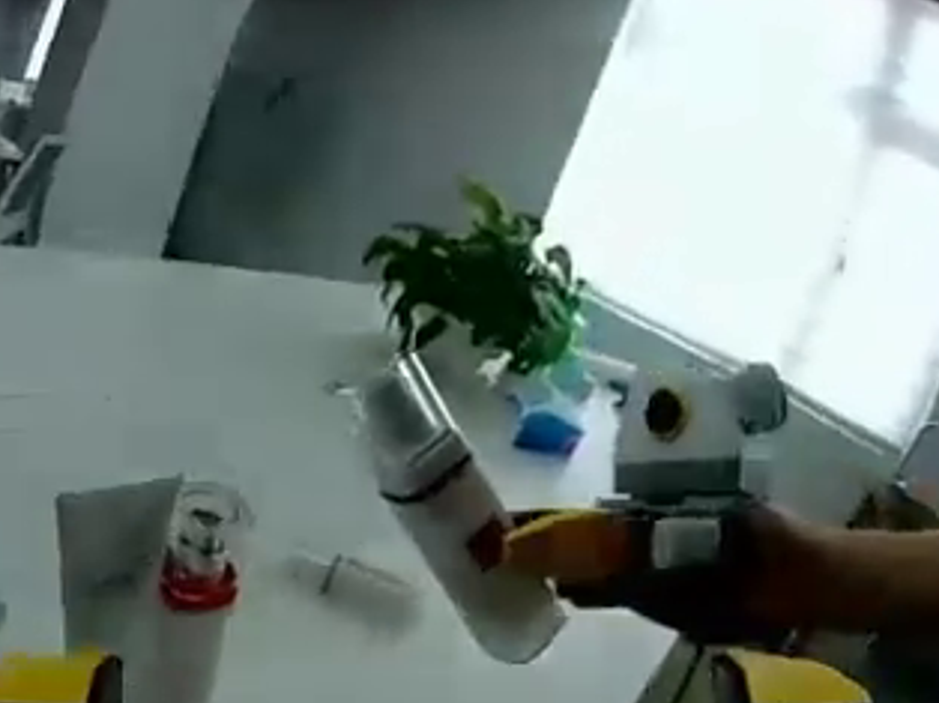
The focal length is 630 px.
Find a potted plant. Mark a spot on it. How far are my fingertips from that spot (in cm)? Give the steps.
Where the fingertips would meet: at (409, 620), depth ≈ 12.4 cm
Potted plant: at (479, 285), depth ≈ 108.0 cm
Ahead = object depth − fingertip depth = 108.0 − 12.4 = 95.6 cm
Right of the fingertips ≈ 10.3 cm
Down from the fingertips ≈ -20.7 cm
Total distance = √(ahead² + right² + down²) = √(95.6² + 10.3² + (-20.7)²) = 98.4 cm
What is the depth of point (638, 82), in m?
2.391
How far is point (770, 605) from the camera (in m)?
0.263
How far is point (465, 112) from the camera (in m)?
2.798
